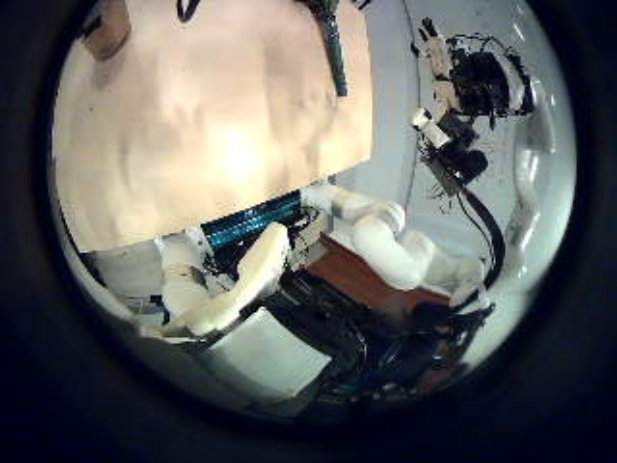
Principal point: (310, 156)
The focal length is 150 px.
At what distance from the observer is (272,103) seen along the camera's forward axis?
33.1cm

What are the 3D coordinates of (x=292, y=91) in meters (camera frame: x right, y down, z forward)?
(-0.048, -0.169, 0.360)

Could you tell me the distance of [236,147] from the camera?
0.291 metres

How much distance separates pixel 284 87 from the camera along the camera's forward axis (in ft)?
1.125

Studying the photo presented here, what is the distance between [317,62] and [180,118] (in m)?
0.388

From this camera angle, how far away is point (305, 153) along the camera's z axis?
0.425 m

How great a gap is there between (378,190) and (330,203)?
0.965 metres

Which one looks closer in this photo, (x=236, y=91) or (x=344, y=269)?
(x=236, y=91)

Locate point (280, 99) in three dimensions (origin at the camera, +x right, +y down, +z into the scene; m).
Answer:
(-0.074, -0.141, 0.343)

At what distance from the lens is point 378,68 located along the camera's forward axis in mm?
973

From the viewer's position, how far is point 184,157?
22.2 centimetres

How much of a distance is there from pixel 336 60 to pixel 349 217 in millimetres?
473

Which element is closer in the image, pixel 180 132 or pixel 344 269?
pixel 180 132

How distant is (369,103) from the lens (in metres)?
0.640

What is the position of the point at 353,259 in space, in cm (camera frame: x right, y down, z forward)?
(49.0, 117.0, 140.3)

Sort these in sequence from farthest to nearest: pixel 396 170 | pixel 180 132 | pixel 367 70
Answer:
pixel 396 170 > pixel 367 70 > pixel 180 132

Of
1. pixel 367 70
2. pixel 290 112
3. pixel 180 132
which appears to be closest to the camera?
pixel 180 132

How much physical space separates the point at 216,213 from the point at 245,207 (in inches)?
2.78

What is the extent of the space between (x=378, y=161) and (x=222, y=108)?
1186 mm

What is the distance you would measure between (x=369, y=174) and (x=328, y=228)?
972 millimetres

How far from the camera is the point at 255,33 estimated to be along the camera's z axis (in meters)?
0.262

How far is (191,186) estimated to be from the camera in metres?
0.237

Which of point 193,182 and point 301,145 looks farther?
point 301,145
